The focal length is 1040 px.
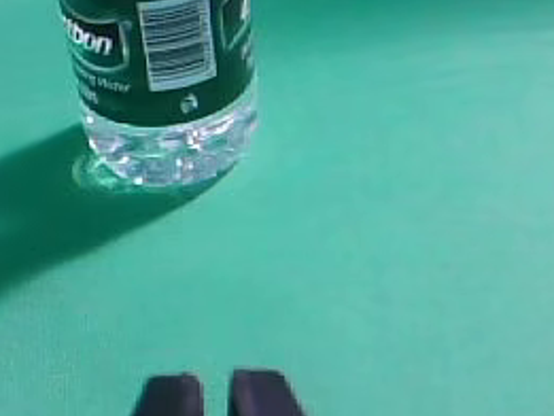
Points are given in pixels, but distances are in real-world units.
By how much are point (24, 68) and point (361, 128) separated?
14.3cm

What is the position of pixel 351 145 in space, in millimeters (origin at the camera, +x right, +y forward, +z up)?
(26, 364, 22)

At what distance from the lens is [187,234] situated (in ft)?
1.10

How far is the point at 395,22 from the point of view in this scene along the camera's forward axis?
1.382ft

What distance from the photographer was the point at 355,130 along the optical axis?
0.37 metres

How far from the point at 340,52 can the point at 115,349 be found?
16.4cm

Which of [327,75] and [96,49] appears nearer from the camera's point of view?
[96,49]

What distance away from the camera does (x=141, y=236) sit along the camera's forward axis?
0.34 metres

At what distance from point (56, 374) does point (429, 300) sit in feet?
0.36

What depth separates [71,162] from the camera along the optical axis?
0.37 m

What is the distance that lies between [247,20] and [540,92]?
0.12 meters

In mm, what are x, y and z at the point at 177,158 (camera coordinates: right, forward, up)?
(-32, 336, 16)

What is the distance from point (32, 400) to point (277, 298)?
0.251 ft

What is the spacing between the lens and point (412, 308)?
306mm

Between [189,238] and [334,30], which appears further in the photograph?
[334,30]

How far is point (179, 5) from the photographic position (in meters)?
0.30

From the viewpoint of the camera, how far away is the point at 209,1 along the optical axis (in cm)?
30.5

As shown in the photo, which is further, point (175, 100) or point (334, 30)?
point (334, 30)

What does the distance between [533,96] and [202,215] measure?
0.13 meters

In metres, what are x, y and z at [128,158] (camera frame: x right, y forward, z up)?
(-0.049, 0.338, 0.016)

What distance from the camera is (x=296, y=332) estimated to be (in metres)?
0.30
